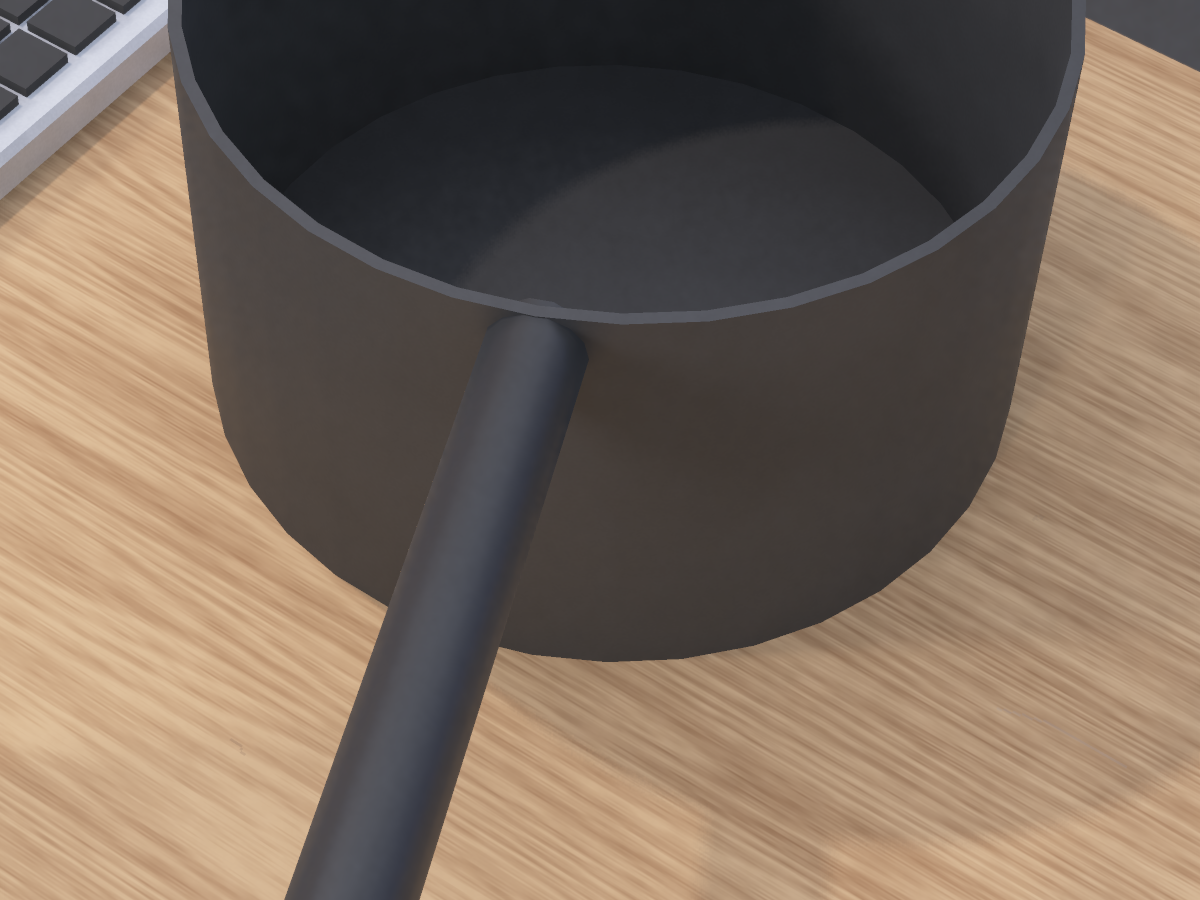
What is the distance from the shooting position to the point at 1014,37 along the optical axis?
0.82 meters

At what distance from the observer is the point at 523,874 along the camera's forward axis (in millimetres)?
758

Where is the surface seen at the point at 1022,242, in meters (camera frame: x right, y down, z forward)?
(0.090, -0.044, 0.759)

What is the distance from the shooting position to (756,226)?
0.88 meters

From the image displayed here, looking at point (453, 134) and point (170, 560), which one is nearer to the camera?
point (170, 560)

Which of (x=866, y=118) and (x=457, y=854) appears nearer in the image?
(x=457, y=854)

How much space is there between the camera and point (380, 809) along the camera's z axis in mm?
597

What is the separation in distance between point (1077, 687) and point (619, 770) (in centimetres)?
10.6

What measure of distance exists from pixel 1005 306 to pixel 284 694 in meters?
0.18

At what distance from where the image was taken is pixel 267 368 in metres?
0.78

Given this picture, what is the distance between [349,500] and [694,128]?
171mm

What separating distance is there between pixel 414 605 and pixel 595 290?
9.35 inches

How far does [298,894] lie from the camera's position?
58.4 centimetres

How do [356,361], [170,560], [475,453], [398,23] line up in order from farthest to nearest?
1. [398,23]
2. [170,560]
3. [356,361]
4. [475,453]

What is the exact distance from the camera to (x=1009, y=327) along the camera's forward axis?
78.5cm

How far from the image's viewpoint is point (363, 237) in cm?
87.5

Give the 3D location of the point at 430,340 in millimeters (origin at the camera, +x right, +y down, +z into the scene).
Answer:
(-35, -22, 724)
